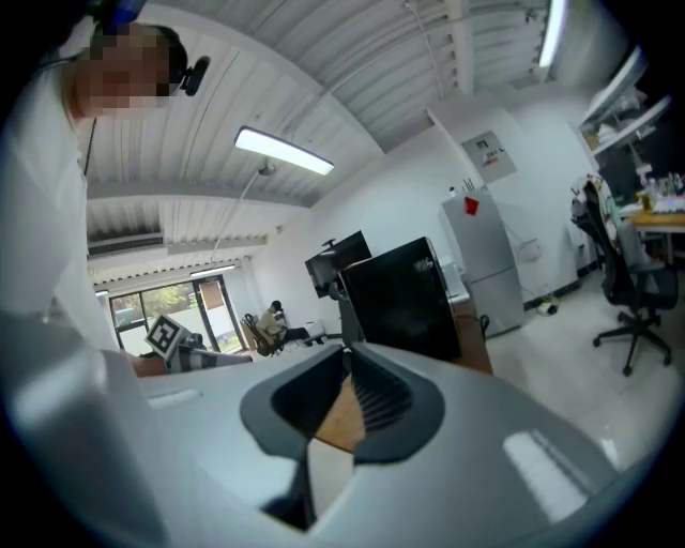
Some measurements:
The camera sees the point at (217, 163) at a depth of 1375 mm.
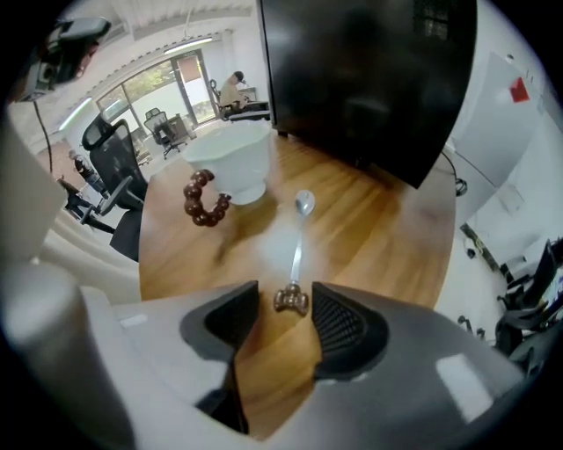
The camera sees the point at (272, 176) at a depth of 213 mm.
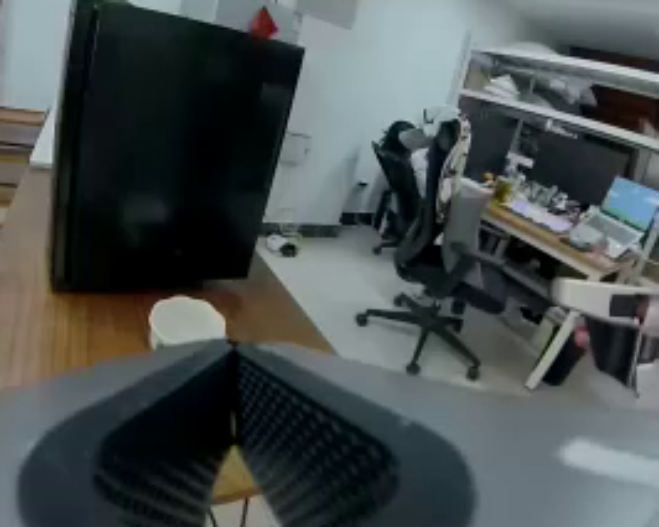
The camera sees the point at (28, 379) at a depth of 395 mm.
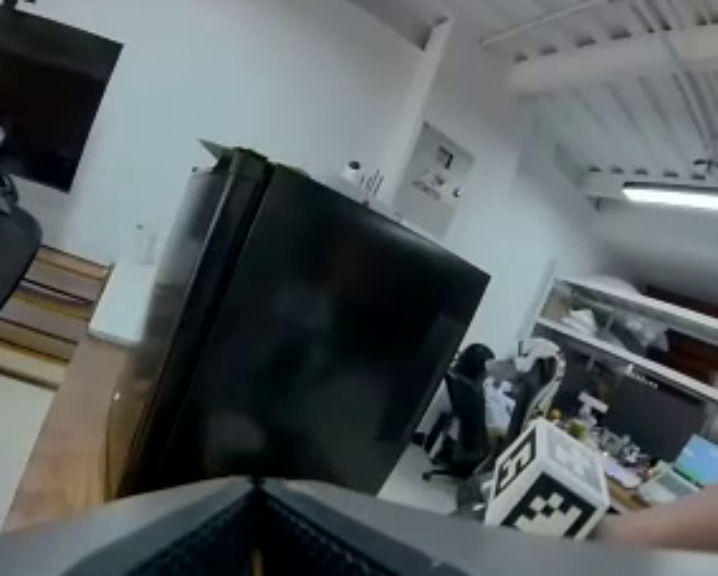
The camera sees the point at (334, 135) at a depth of 2219 mm.
